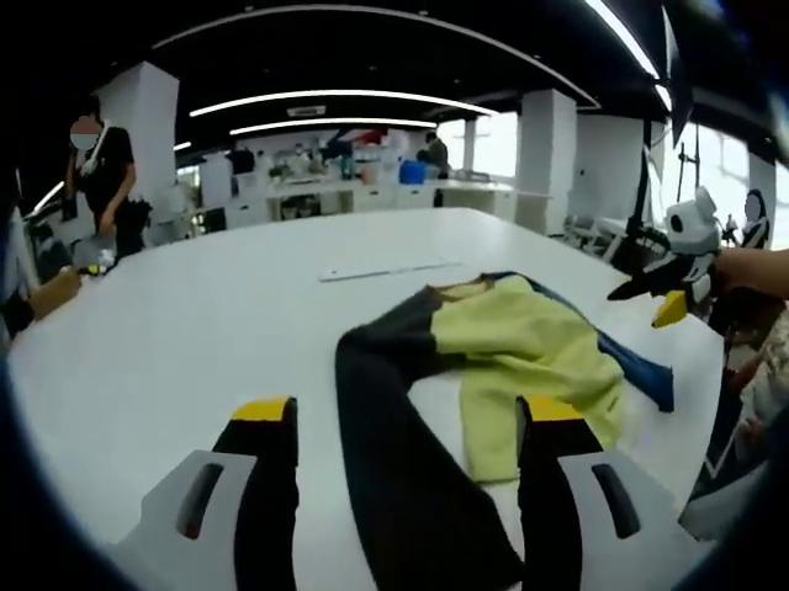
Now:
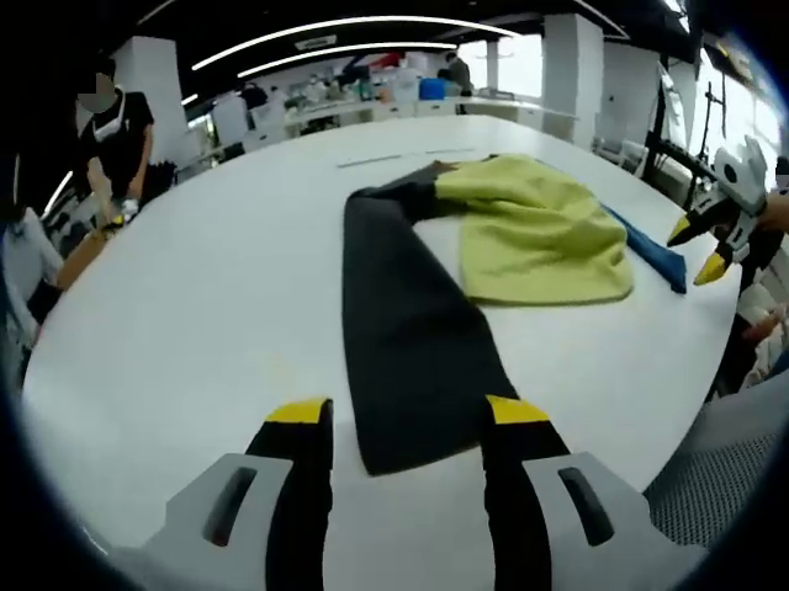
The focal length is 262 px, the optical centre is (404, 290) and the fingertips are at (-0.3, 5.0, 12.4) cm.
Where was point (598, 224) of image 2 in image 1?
[600, 376]
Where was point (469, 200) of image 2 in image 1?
[469, 353]
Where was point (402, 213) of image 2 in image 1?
[399, 376]
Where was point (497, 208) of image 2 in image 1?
[497, 362]
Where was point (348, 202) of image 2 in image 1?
[339, 348]
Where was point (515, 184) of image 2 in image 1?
[517, 330]
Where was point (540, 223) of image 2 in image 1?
[544, 381]
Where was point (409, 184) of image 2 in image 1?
[408, 336]
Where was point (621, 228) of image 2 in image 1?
[618, 367]
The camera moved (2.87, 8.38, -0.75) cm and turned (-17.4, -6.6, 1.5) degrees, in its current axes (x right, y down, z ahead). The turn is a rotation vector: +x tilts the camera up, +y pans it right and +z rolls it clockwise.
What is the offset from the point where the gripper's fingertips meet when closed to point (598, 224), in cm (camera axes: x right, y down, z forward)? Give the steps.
In image 1: (600, 376)
Lens distortion: too large to triangulate
Depth by eye ≈ 19.0 cm
Right of the camera ≈ 18.1 cm
Down from the camera ≈ -6.2 cm
From the fingertips = (right, down, depth) - fingertips = (18.1, -6.2, 19.0) - (-0.3, 5.0, 12.4) = (18.4, -11.2, 6.6) cm
Would the fingertips close on that exact spot? no
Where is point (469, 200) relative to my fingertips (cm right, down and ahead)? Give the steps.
In image 1: (469, 353)
Lens distortion: too large to triangulate
Depth by eye ≈ 26.9 cm
Right of the camera ≈ 7.1 cm
Down from the camera ≈ -9.9 cm
From the fingertips = (right, down, depth) - fingertips = (7.1, -9.9, 26.9) - (-0.3, 5.0, 12.4) = (7.4, -14.9, 14.5) cm
Would the fingertips close on that exact spot? no
